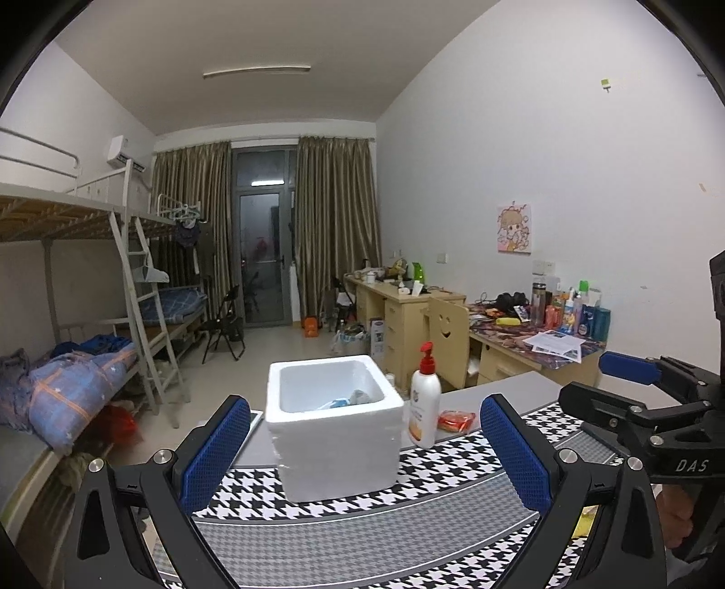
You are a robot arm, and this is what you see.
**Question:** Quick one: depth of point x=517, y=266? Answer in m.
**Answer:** ~1.54 metres.

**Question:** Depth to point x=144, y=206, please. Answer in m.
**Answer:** ~2.75 metres.

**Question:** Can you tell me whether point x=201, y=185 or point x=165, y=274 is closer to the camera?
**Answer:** Point x=165, y=274.

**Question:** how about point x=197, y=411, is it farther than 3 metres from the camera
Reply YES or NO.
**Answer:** NO.

